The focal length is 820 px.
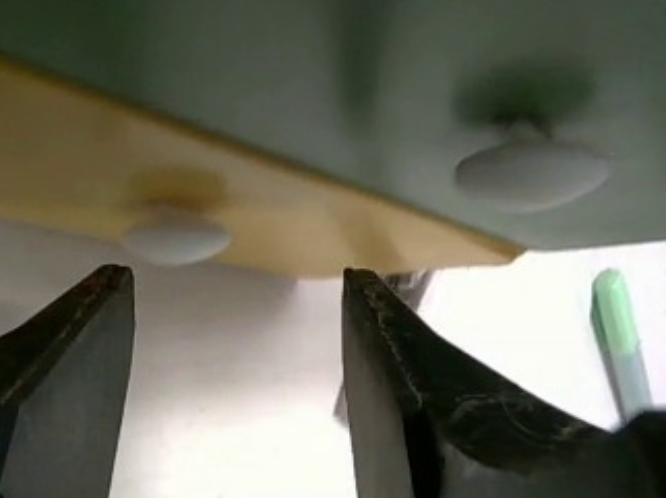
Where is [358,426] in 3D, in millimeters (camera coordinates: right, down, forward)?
(4, 27, 128)

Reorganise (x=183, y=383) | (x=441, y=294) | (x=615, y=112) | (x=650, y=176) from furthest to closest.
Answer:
(x=441, y=294), (x=183, y=383), (x=650, y=176), (x=615, y=112)

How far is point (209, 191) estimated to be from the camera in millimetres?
149

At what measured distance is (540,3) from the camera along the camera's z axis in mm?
84

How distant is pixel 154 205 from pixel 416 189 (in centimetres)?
5.1

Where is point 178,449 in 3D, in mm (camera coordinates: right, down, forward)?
(-40, 51, 209)

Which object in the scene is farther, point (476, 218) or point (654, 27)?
point (476, 218)

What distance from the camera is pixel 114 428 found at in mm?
133

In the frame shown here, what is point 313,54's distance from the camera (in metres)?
0.094

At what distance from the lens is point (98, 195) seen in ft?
0.491

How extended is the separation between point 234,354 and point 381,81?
0.143 metres

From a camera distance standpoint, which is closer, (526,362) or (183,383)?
(183,383)

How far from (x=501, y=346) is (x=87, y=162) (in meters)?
0.266

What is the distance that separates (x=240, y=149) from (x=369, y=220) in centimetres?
5.0

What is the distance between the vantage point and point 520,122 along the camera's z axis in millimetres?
115

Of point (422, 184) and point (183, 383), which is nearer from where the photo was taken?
point (422, 184)

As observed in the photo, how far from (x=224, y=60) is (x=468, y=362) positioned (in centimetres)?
4.7

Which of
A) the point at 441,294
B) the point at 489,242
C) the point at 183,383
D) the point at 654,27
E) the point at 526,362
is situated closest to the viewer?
the point at 654,27

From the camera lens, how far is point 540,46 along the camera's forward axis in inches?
3.67

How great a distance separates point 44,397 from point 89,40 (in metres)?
0.041

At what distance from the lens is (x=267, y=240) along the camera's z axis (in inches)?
7.65

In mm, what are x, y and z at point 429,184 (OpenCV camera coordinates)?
(17, -12, 145)

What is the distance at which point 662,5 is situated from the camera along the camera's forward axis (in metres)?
0.084
